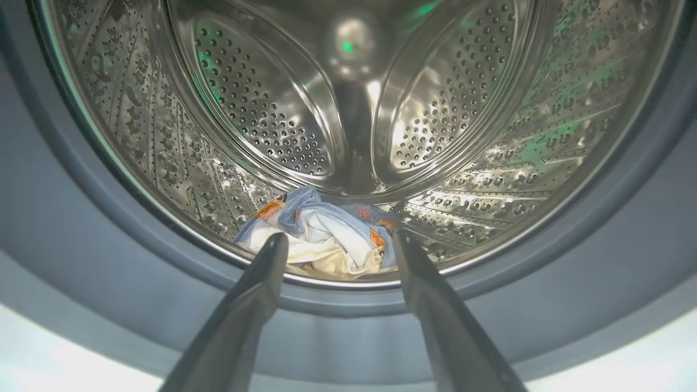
I'd like to know which is nearer the camera: point <183, 300> or point <97, 247>. Point <97, 247>.
Range to point <147, 189>? 17 cm.
Looking from the camera, how much further away is point <354, 311> than point <165, 363>? 6 cm.
Tell me the distance from the camera to point <126, 331>. 12 cm.
Say the depth of point <144, 210>. 17 cm.
